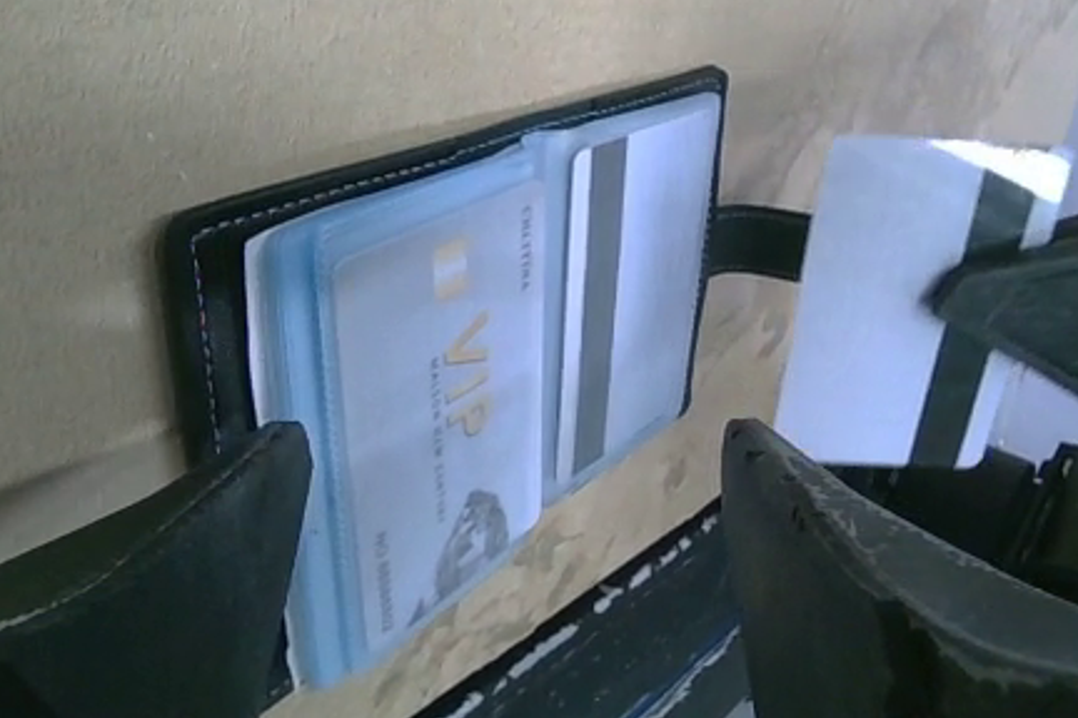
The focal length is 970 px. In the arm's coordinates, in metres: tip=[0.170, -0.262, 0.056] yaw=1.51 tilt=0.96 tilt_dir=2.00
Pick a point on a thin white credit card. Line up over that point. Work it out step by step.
Thin white credit card: pixel (440, 305)
Where the gripper would land: (360, 367)
Error right in the picture ≈ 0.019 m
Error up in the picture ≈ 0.005 m
Picture right, in the arm's axes = (cos(yaw), sin(yaw)) = (cos(1.51), sin(1.51)) = (0.061, 0.998)
Picture up, in the arm's axes = (-sin(yaw), cos(yaw)) = (-0.998, 0.061)
Move = error right × picture right + error up × picture up = 0.019 × (0.061, 0.998) + 0.005 × (-0.998, 0.061) = (-0.004, 0.019) m
Goal = tip + move = (0.170, -0.262) + (-0.004, 0.019) = (0.166, -0.243) m
Length of the move = √((-0.004)² + 0.019²) = 0.019 m
Lined up to begin with (within 0.02 m)? 0.019 < 0.02, so yes
